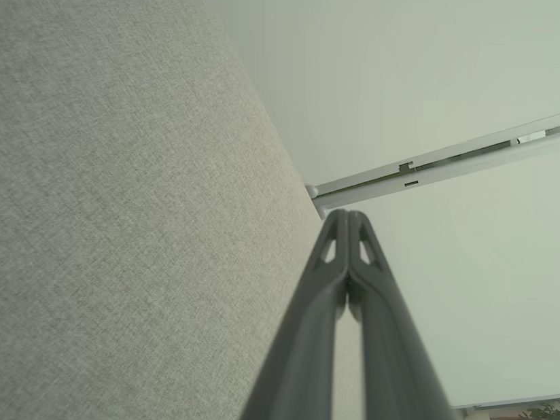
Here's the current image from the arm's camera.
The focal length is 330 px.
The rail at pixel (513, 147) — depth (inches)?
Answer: 26.6
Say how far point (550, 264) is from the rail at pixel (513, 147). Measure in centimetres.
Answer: 37.4
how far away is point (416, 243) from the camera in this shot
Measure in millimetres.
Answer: 877
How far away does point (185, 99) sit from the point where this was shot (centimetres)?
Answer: 27.6
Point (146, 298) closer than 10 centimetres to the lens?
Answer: No.
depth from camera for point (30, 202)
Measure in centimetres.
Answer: 16.7
